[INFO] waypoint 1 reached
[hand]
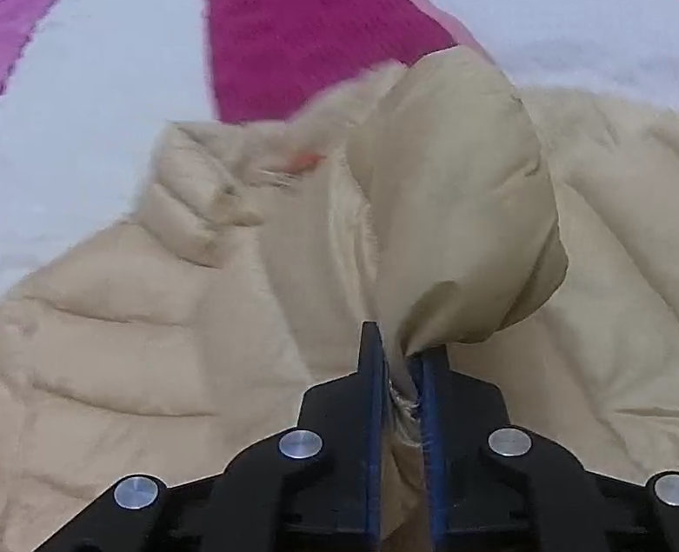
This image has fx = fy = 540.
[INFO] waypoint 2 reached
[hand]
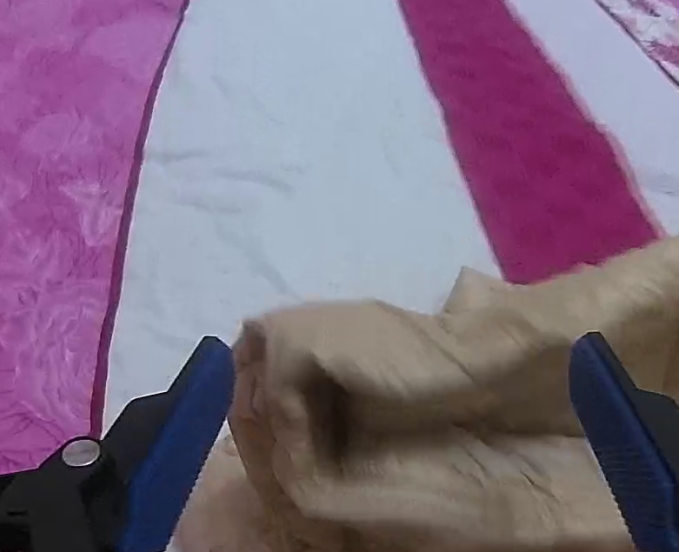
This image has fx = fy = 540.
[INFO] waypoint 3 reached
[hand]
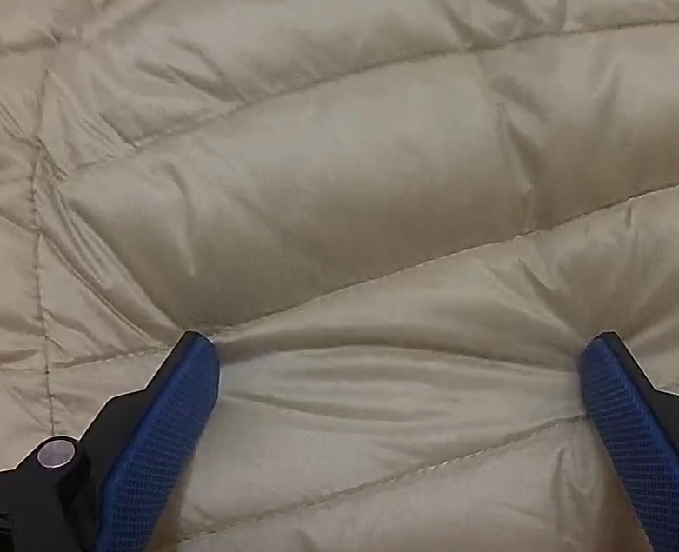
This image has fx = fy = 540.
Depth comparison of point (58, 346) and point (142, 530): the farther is point (58, 346).
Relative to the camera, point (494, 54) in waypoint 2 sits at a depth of 602 millimeters.
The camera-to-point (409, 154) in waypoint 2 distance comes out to 470 millimeters.
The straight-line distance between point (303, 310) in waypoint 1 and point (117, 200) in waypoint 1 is 232 millimeters.
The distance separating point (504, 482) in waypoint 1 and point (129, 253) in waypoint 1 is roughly 260 millimeters.
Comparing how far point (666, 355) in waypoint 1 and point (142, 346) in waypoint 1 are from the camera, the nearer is point (666, 355) in waypoint 1.
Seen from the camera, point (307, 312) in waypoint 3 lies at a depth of 116 millimeters.
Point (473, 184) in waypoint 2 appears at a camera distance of 457 millimeters.
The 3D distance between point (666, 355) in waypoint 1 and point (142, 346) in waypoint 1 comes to 237 millimeters.
